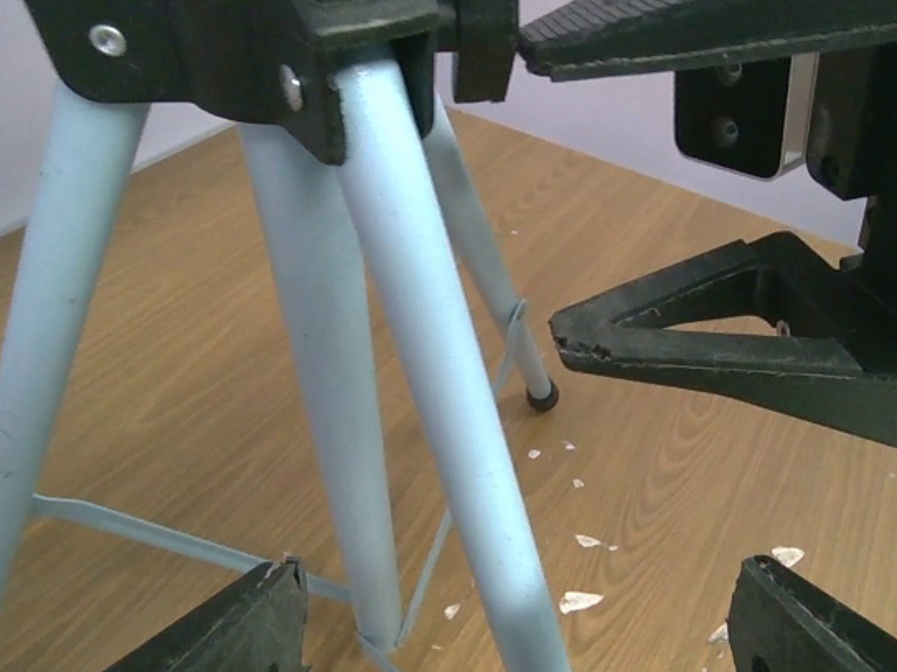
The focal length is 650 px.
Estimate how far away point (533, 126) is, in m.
0.687
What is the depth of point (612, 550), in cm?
34.2
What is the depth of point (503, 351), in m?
0.436
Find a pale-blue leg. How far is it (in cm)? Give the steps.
Position in the image: (389, 195)
Opposite edges: (423, 419), (491, 399)
Size in pixels = sqrt((491 - 423)^2 + (419 - 399)^2) = 71 px
Physical size: about 1.1 cm
Depth = focal length * physical size / size in pixels = 650 * 1.1 / 71 = 10.1 cm
